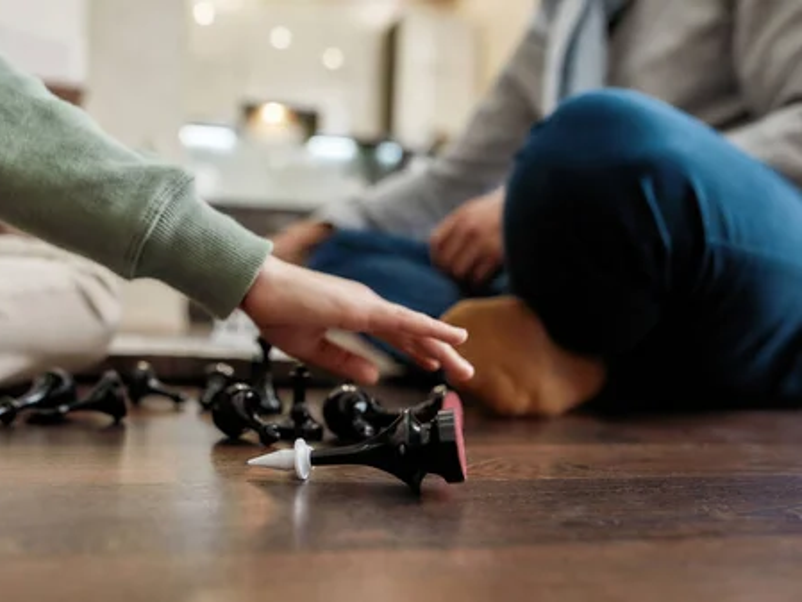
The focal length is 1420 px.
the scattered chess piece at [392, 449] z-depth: 0.503 m
